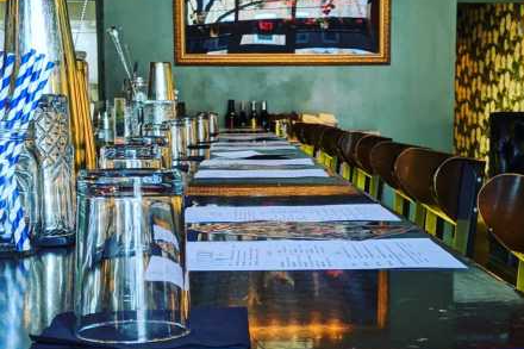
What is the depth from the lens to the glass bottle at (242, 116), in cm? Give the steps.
Opposite edges: (244, 101), (242, 128)
Actual size across the view ≈ 19.1 cm
Apparent size = √((244 - 242)² + (128 - 101)²) = 27 px
Focal length ≈ 960 px
Depth = focal length × actual size / apparent size = 960 × 19.1 / 27 = 679.1 cm
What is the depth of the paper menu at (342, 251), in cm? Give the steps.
Opposite edges: (187, 256), (450, 253)
Actual size across the view ≈ 33.1 cm
Apparent size = √((450 - 187)² + (256 - 253)²) = 263 px
Depth = focal length × actual size / apparent size = 960 × 33.1 / 263 = 120.8 cm
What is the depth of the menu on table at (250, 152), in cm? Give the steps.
Opposite edges: (210, 155), (301, 151)
Actual size across the view ≈ 32.1 cm
Apparent size = √((301 - 210)² + (155 - 151)²) = 91 px
Depth = focal length × actual size / apparent size = 960 × 32.1 / 91 = 338.6 cm
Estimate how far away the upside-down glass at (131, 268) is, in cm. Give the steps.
Opposite edges: (132, 169), (131, 346)
Actual size across the view ≈ 14.8 cm
Apparent size = √((132 - 131)² + (346 - 169)²) = 177 px
Depth = focal length × actual size / apparent size = 960 × 14.8 / 177 = 80.3 cm
